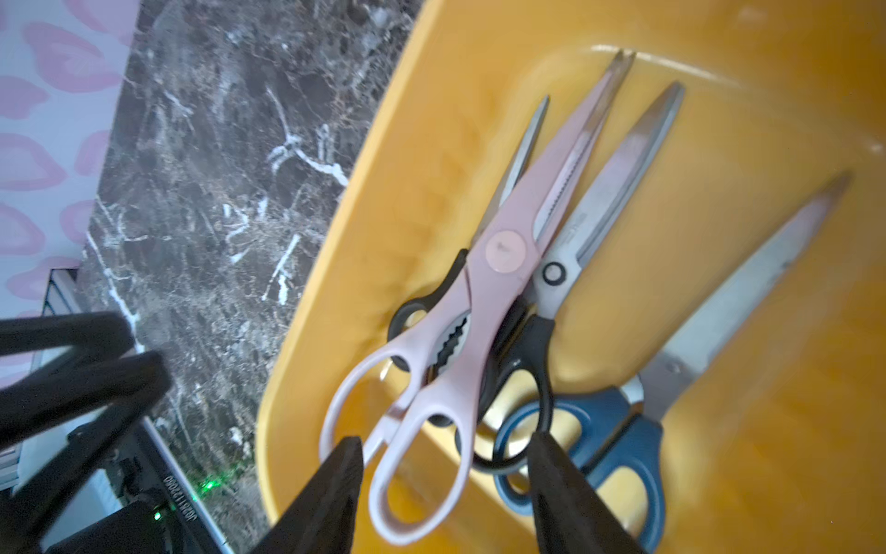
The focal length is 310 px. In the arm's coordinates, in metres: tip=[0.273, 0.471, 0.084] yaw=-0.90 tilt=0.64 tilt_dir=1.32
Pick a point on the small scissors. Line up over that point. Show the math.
Small scissors: at (619, 437)
Spot straight below the gripper: (465, 427)
Offset right in the picture ≈ 0.053 m
Offset up in the picture ≈ -0.009 m
Picture right, in the arm's axes = (cos(yaw), sin(yaw)) = (cos(-0.90), sin(-0.90)) = (0.622, -0.783)
Picture up, in the arm's axes = (-sin(yaw), cos(yaw)) = (0.783, 0.622)
Move = offset right * picture right + offset up * picture up = 0.053 * (0.622, -0.783) + (-0.009) * (0.783, 0.622) = (0.026, -0.047) m
Target = tip + move = (0.273, 0.471) + (0.026, -0.047) = (0.299, 0.424) m
Length of the move = sqrt(0.026^2 + (-0.047)^2) = 0.054 m
Lined up already (within 0.02 m)? 0.054 >= 0.02, so no
